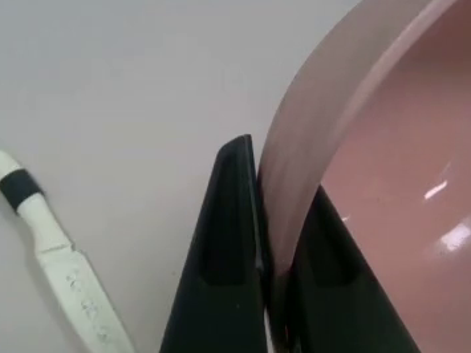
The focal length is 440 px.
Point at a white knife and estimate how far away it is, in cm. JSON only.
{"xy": [74, 283], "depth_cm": 28.3}
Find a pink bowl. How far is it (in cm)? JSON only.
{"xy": [466, 109], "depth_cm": 14.4}
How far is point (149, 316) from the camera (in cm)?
28.7
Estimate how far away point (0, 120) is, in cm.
36.3
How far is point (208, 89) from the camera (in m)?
0.44
